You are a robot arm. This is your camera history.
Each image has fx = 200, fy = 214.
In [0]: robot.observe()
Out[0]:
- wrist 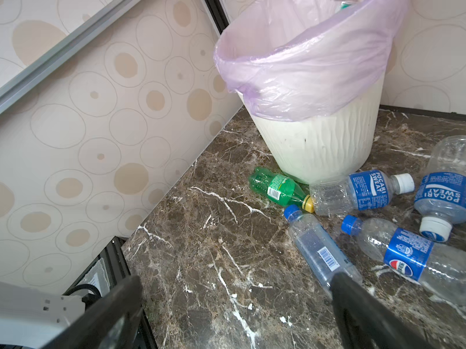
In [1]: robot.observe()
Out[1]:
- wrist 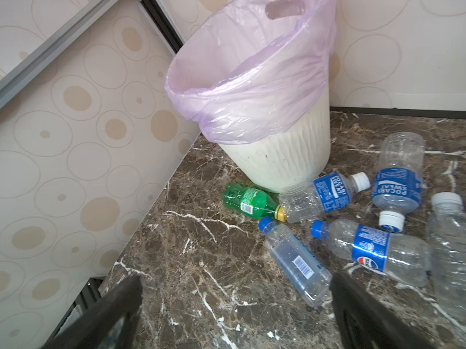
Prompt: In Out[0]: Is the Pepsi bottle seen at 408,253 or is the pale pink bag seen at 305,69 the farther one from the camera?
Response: Pepsi bottle

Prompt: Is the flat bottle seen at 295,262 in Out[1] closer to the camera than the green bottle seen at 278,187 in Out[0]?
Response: yes

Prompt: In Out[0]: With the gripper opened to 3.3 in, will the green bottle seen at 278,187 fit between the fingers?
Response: yes

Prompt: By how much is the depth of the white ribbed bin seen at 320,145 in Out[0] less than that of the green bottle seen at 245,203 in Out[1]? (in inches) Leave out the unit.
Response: 3.8

